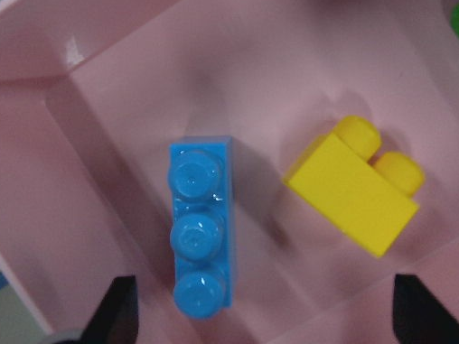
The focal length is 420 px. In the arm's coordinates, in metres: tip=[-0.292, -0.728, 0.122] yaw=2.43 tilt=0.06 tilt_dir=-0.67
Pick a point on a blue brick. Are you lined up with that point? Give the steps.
Blue brick: at (201, 161)
Spot straight below the gripper: (263, 195)
Error right in the picture ≈ -0.034 m
Error up in the picture ≈ 0.034 m
Picture right, in the arm's axes = (cos(yaw), sin(yaw)) = (cos(2.43), sin(2.43)) = (-0.757, 0.653)
Picture up, in the arm's axes = (-sin(yaw), cos(yaw)) = (-0.653, -0.757)
Move = error right × picture right + error up × picture up = -0.034 × (-0.757, 0.653) + 0.034 × (-0.653, -0.757) = (0.004, -0.048) m
Goal = tip + move = (-0.292, -0.728) + (0.004, -0.048) = (-0.288, -0.776) m
Distance to move = √(0.004² + (-0.048)²) = 0.048 m
Lined up (within 0.02 m)? 0.048 ≥ 0.02, so no
